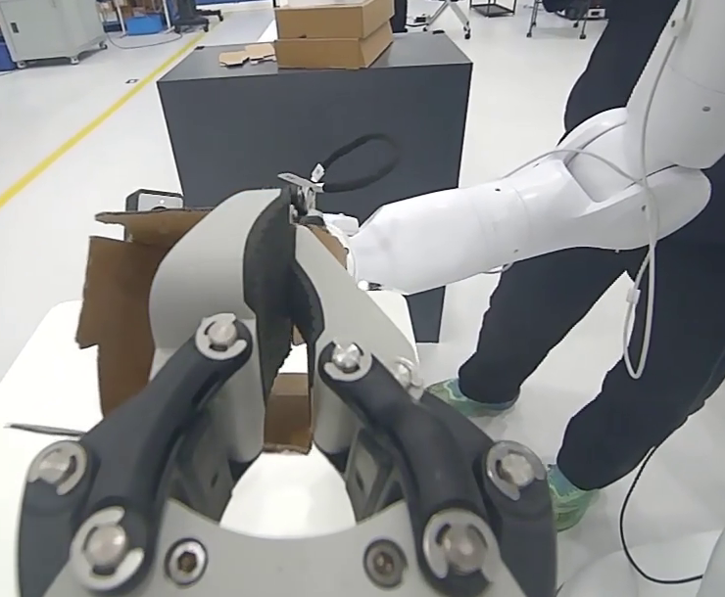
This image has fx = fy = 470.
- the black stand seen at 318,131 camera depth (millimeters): 1076
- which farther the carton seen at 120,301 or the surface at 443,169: surface at 443,169
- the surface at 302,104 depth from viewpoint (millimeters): 1034
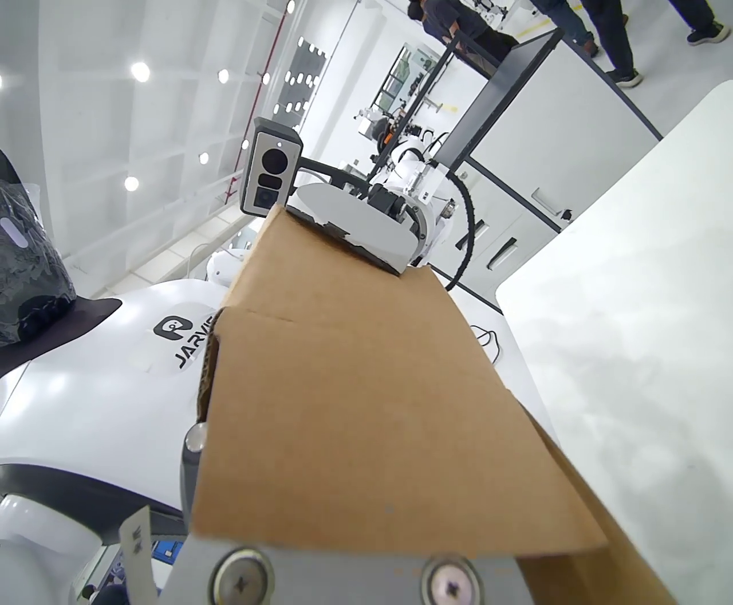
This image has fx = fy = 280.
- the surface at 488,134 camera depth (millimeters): 812
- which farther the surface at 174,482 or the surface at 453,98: surface at 453,98
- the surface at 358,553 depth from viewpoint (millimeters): 45
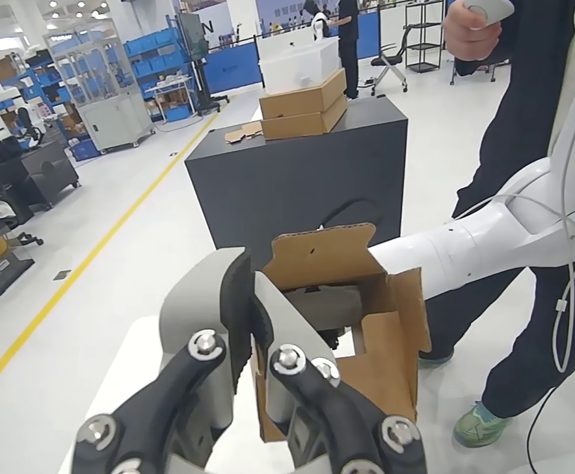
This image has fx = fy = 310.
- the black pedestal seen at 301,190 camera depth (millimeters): 1115
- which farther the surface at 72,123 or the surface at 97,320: surface at 72,123
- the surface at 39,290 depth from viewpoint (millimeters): 2146
